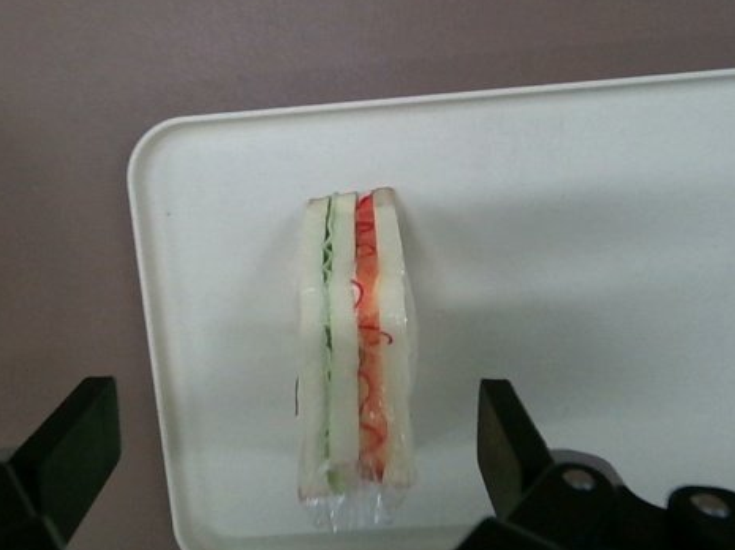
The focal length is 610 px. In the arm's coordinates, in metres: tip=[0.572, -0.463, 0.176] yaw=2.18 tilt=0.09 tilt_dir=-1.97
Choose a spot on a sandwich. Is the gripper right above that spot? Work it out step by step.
Sandwich: pixel (353, 346)
Going straight down, the gripper lands at: (334, 280)
Gap right in the picture: about 0.009 m
Gap up in the picture: about -0.024 m
Picture right, in the arm's axes = (cos(yaw), sin(yaw)) = (cos(2.18), sin(2.18)) = (-0.572, 0.820)
Picture up, in the arm's axes = (-sin(yaw), cos(yaw)) = (-0.820, -0.572)
Move = gap right * picture right + gap up * picture up = 0.009 * (-0.572, 0.820) + (-0.024) * (-0.820, -0.572) = (0.015, 0.021) m
Target = tip + move = (0.572, -0.463) + (0.015, 0.021) = (0.587, -0.442) m
Length of the move = sqrt(0.015^2 + 0.021^2) = 0.026 m
Lined up (within 0.02 m)? 0.026 >= 0.02, so no
